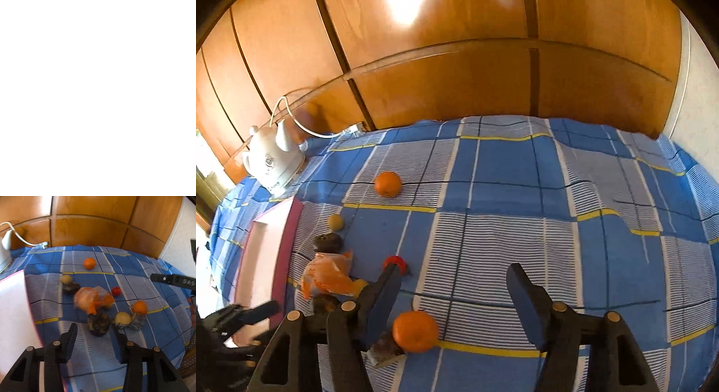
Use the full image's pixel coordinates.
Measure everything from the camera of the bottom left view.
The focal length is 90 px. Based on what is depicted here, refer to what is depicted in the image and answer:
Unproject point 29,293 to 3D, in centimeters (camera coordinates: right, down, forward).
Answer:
(-16.7, -0.5, 18.2)

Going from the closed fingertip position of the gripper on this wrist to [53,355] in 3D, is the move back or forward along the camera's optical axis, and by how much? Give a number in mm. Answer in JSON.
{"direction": "back", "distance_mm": 73}

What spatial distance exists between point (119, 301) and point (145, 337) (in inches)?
4.49

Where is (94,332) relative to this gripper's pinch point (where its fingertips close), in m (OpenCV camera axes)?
(0.002, 0.022, 0.026)

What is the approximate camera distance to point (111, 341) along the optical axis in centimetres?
16.3

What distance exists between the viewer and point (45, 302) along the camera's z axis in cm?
17.1

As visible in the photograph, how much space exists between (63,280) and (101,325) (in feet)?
0.487

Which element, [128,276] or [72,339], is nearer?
[72,339]

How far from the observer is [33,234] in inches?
11.61

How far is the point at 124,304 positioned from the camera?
23.6cm

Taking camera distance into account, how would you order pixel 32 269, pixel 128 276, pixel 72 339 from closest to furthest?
pixel 72 339
pixel 32 269
pixel 128 276

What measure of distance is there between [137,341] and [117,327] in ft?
0.197

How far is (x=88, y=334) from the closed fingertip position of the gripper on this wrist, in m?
0.041

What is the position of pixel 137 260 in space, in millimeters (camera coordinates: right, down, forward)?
(193, -165, 407)

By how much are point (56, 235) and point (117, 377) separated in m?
0.548

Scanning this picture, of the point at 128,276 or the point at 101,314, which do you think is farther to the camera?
the point at 128,276

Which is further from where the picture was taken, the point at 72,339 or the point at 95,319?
the point at 95,319

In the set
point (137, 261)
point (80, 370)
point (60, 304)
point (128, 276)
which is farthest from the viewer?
point (137, 261)

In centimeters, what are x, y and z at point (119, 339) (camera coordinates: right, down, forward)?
(2.1, 4.3, 7.9)

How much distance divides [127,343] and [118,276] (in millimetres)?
257

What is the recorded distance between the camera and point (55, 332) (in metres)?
0.142

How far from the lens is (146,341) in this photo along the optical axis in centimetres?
17.4

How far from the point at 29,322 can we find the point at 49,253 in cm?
28.9

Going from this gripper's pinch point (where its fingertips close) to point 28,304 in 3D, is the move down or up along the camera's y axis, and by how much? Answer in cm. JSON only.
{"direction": "up", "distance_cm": 2.8}

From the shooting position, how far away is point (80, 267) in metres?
0.293

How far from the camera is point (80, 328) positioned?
15.9cm

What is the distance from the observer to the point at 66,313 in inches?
7.17
